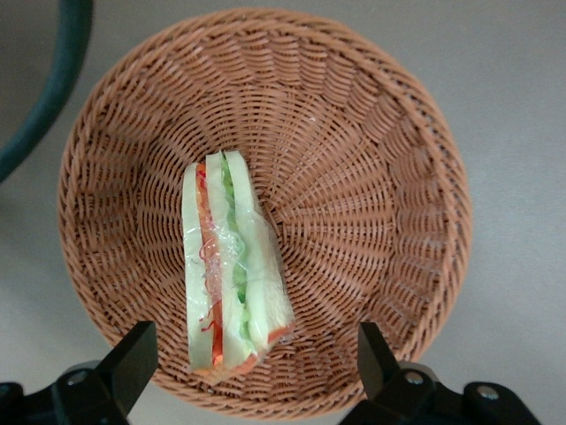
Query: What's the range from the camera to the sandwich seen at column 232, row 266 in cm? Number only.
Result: 20.0
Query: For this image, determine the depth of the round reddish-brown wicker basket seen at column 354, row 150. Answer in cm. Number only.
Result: 25.7
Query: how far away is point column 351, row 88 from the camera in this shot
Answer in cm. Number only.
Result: 23.2
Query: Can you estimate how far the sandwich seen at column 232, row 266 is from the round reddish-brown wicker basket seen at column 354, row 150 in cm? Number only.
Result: 12.8
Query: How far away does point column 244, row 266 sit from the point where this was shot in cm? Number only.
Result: 20.1
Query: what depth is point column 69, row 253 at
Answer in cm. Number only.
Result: 25.8
